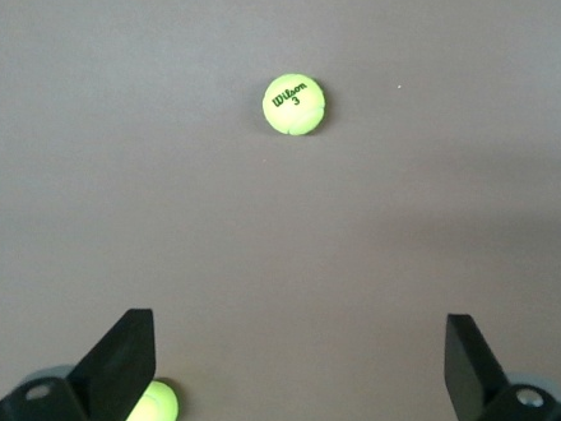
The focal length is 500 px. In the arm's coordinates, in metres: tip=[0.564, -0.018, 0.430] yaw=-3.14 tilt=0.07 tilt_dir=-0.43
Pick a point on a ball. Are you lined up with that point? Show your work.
Ball: at (295, 97)
Spot straight below the gripper: (346, 184)
Offset right in the image ≈ -0.050 m
Offset up in the image ≈ 0.102 m
Image right, in the arm's axes = (cos(yaw), sin(yaw)) = (cos(-3.14), sin(-3.14)) = (-1.000, -0.002)
Image up, in the arm's axes = (-sin(yaw), cos(yaw)) = (0.002, -1.000)
Move = offset right · image right + offset up · image up = -0.050 · (-1.000, -0.002) + 0.102 · (0.002, -1.000) = (0.050, -0.102) m
Goal = tip + move = (0.564, -0.018) + (0.050, -0.102) = (0.614, -0.120) m
Distance to move = √(0.050² + (-0.102)²) = 0.114 m
Lined up (within 0.02 m)? 0.114 ≥ 0.02, so no
